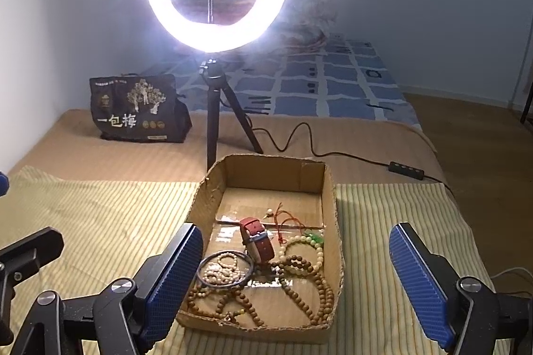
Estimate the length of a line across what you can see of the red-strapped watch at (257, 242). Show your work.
Actual span ≈ 5.7 cm
Edge pixels: (248, 217), (264, 263)
Span in the image = √((264 - 248)² + (263 - 217)²) = 49 px
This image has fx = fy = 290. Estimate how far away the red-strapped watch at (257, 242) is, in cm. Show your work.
Depth = focal length · actual span / span in the image = 290 · 5.7 / 49 = 33.7 cm
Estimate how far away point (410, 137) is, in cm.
63.0
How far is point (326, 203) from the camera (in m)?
0.406
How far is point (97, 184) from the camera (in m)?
0.447
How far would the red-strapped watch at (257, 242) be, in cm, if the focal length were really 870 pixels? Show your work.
Depth = focal length · actual span / span in the image = 870 · 5.7 / 49 = 101.2 cm
